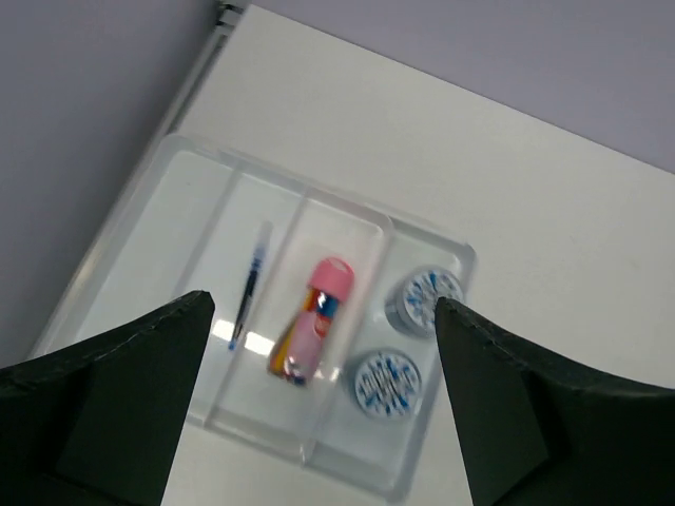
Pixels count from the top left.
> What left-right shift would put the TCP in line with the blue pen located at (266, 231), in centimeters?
7.5 centimeters to the left.
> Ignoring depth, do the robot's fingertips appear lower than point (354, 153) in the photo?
Yes.
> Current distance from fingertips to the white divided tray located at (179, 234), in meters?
~0.345 meters.
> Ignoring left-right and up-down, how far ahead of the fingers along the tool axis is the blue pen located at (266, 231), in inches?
~9.1 inches.
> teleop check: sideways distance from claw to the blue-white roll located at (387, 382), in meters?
0.050 meters to the right.
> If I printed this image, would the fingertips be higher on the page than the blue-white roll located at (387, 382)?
Yes.
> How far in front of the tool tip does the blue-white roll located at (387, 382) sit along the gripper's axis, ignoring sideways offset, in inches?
~2.6 inches.
